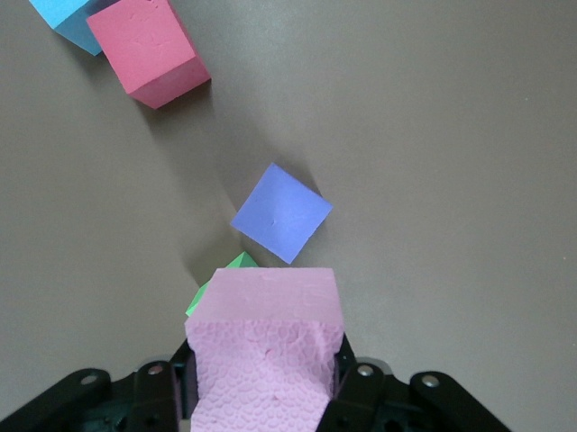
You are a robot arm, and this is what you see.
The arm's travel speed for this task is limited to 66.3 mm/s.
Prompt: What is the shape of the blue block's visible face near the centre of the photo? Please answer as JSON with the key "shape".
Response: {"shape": "square"}

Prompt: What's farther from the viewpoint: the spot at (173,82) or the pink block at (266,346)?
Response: The spot at (173,82) is the more distant one.

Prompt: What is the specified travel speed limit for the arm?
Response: 66.3 mm/s

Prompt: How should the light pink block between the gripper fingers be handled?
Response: Grip gently and evenly from both sides.

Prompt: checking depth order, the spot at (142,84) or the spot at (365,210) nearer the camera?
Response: The spot at (142,84) is closer.

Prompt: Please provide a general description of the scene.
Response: Several coloured blocks are visible against a plain grey surface. A light pink block with a dimpled side is positioned between the black gripper fingers, with a green block partly hidden behind it and a blue block nearby. A darker pink block and a light blue block are located toward the upper left.

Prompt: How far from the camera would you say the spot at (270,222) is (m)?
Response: The spot at (270,222) sits about 0.280 m away.

